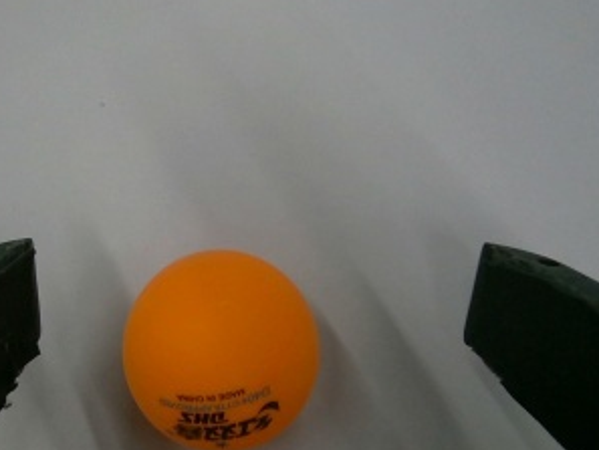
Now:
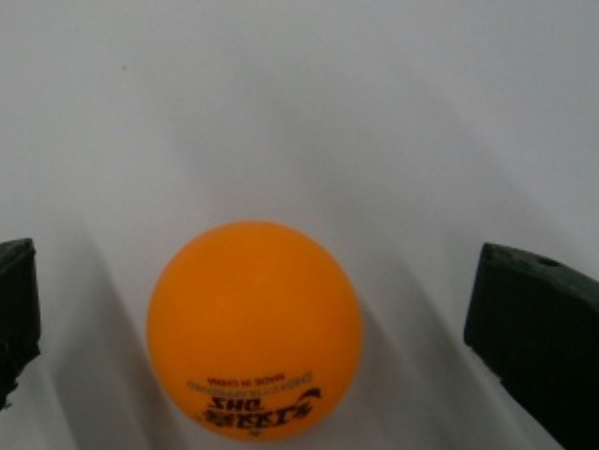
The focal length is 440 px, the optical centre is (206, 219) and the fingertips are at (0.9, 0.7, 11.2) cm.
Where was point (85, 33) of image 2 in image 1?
[68, 64]
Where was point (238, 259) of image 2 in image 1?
[205, 285]
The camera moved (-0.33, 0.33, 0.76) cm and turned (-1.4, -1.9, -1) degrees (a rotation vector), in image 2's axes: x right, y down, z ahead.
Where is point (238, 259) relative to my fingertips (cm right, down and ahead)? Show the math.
In image 1: (205, 285)
Lens distortion: small
Corrected for the turn = (205, 285) rotated by (1.4, 1.9, 1) degrees = (219, 274)
Parallax in x = 219 - 238 = -19 px
Pixels from centre = 219 - 206 = 13 px
Depth = (focal length * move right - pixels from centre * move ahead) / parallax = (440 * (-0.33) - 13 * 0.76) / (-19) = (-145.2 - 9.88) / (-19) = -155.08 / (-19) = 8.2 cm
Right of the camera = (x - centre x) * depth / focal length = (238 - 206) * 8.2 / 440 = 0.6 cm
Down from the camera = (y - centre y) * depth / focal length = (259 - 219) * 8.2 / 440 = 0.7 cm
Offset = (right, down, depth) - fingertips = (0.6, 0.7, 8.2) - (0.9, 0.7, 11.2) = (-0.3, 0.0, -3.0) cm
If I closed now, would that point be between the fingertips? maybe
